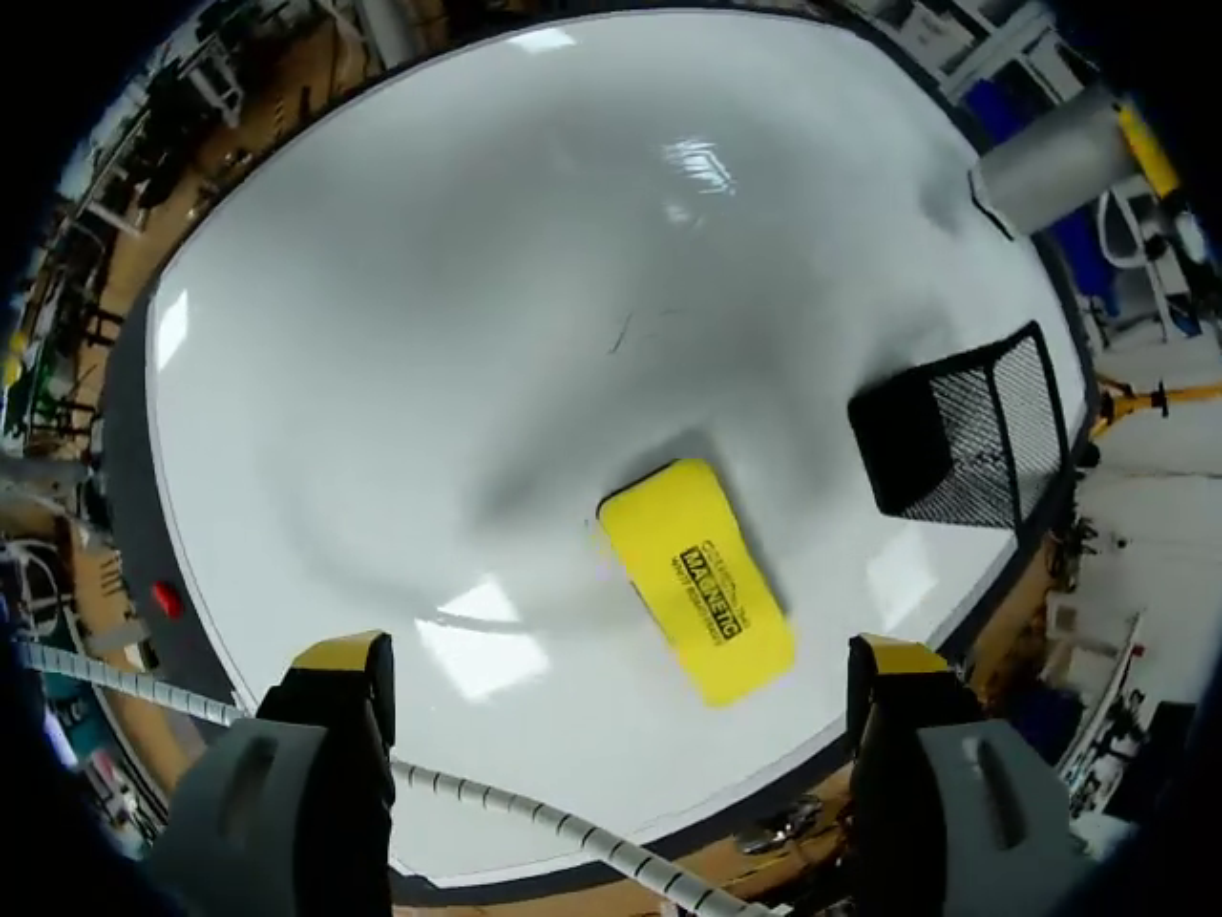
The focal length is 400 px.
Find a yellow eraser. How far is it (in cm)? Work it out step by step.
Location: (673, 526)
Endpoints: (650, 609), (751, 558)
Span in pixels = √((751 − 650)² + (609 − 558)²) = 113 px
Actual span ≈ 4.6 cm
Distance from the camera = focal length × actual span ÷ span in pixels = 400 × 4.6 ÷ 113 = 16.3 cm
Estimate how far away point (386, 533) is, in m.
0.170
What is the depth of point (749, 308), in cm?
18.6
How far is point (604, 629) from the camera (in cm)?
17.9
